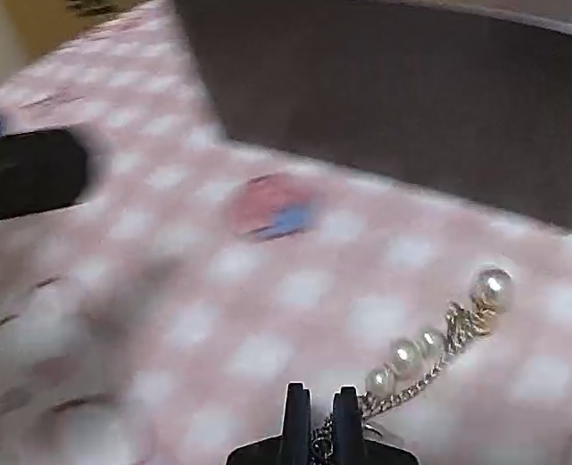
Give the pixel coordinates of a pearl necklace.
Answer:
(447, 339)

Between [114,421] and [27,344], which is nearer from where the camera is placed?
[114,421]

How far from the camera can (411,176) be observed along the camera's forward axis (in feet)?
0.547

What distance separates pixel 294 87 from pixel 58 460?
0.422 ft

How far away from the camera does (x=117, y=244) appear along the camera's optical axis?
182 mm

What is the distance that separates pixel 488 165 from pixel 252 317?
3.07 inches

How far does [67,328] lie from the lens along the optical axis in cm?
16.3

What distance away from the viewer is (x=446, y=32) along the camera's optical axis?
12.2cm

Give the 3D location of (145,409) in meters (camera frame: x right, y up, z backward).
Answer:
(-0.038, -0.047, -0.139)

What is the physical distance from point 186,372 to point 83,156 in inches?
2.50

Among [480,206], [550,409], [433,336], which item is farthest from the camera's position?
[480,206]

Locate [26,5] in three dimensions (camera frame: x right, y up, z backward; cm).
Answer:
(-47.3, 41.4, -86.2)

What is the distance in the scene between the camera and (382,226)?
16.1 cm

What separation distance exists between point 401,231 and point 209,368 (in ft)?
0.220

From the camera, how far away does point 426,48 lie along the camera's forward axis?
5.06 inches

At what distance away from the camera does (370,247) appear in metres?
0.157

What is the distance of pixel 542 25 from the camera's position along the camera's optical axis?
0.350 feet

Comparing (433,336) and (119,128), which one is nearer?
(433,336)
